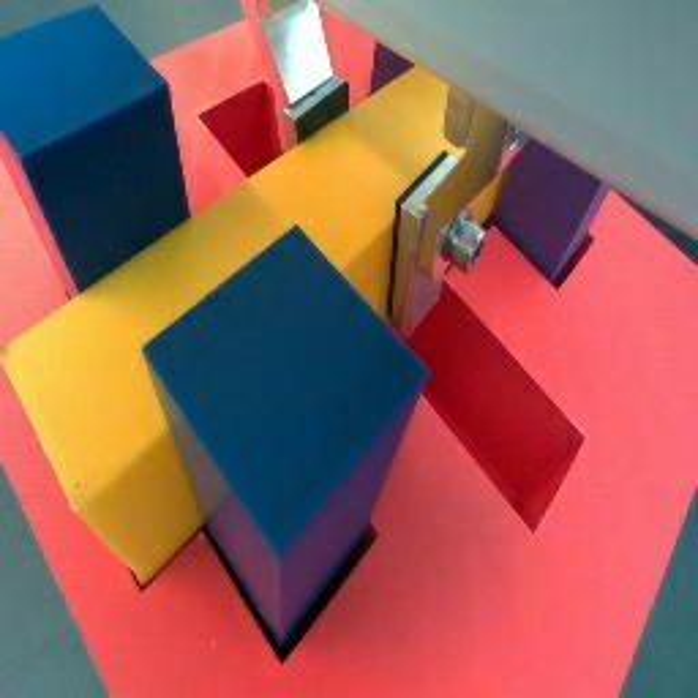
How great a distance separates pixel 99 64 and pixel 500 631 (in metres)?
0.14

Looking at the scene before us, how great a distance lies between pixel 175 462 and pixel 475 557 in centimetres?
8.1

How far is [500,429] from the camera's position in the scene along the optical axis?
6.42 inches

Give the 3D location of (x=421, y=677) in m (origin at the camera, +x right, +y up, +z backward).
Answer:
(0.019, -0.059, -0.102)

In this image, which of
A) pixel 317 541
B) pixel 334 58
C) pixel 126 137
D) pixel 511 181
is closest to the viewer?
pixel 317 541

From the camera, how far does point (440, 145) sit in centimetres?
13.0

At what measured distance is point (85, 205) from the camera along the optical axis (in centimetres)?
8.5

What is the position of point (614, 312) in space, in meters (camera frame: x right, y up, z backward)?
(0.105, 0.010, -0.161)

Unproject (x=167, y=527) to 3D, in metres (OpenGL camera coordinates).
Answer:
(-0.039, -0.030, -0.094)

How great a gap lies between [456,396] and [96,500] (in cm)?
13.5

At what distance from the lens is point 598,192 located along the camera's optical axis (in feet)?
0.46

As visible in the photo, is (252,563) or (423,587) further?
(423,587)

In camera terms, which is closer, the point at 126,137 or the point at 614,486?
the point at 126,137

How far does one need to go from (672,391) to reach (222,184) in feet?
0.56

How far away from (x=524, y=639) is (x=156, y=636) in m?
0.09

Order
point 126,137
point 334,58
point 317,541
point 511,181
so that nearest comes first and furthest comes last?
point 317,541, point 126,137, point 511,181, point 334,58

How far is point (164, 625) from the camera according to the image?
9.8 cm

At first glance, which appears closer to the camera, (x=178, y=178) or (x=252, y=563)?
(x=252, y=563)

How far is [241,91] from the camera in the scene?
0.586 ft

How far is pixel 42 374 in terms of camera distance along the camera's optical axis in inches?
3.12

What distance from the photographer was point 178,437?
7.0cm

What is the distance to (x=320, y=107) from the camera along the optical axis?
5.02 inches

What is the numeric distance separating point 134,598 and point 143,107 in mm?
82
